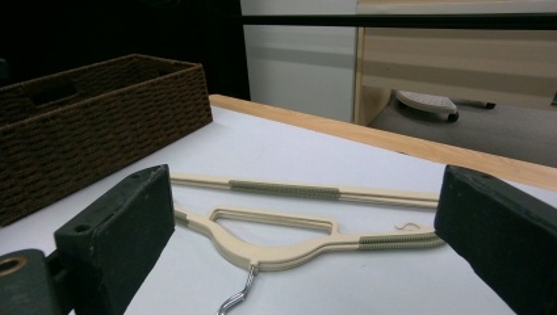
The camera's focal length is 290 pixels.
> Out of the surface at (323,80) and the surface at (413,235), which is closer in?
the surface at (413,235)
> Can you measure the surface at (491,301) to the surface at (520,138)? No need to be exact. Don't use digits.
one hundred seventy-two centimetres
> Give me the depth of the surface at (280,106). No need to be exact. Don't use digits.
one hundred ninety-three centimetres
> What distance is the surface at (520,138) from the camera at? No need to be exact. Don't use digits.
one hundred fifty-two centimetres
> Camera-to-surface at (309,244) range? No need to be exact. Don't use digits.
thirty centimetres
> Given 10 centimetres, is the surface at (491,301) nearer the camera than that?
no
